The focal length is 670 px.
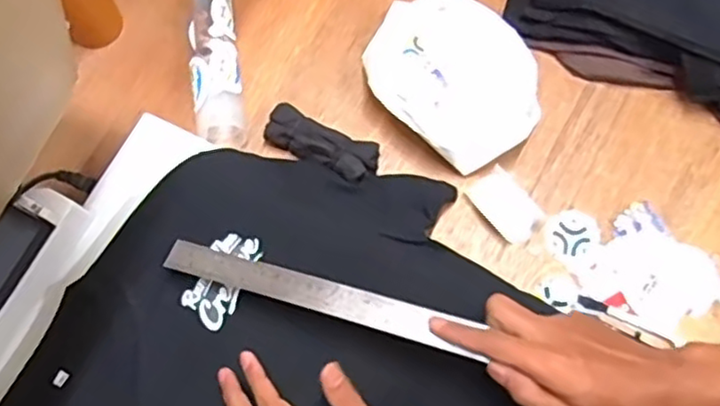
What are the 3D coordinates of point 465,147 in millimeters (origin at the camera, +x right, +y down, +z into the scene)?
(112, -59, 724)

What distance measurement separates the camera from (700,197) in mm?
726

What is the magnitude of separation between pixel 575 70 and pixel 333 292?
1.341 ft

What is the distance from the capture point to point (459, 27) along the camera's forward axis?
0.758 meters

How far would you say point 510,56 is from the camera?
0.741 meters

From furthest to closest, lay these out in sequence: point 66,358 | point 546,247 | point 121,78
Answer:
point 121,78
point 546,247
point 66,358

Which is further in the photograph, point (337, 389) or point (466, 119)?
point (466, 119)

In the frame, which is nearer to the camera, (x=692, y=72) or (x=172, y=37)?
(x=692, y=72)

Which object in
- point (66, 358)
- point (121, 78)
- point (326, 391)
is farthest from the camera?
point (121, 78)

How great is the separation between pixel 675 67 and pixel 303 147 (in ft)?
1.329

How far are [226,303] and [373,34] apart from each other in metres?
0.374

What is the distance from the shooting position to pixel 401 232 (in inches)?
24.96

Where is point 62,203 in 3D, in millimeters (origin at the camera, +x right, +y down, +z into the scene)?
(-276, 0, 614)

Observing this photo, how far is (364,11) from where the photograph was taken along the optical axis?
808mm

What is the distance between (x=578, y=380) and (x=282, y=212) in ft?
0.979

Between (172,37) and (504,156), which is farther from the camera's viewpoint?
(172,37)

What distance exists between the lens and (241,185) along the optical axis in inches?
25.02

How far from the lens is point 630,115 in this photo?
0.756 m

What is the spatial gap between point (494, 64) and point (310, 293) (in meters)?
0.351

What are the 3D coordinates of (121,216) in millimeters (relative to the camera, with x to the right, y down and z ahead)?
(-226, 13, 629)

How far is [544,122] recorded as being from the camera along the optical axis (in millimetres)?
749

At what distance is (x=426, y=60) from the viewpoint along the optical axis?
76.4 cm

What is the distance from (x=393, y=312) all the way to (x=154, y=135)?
314 mm
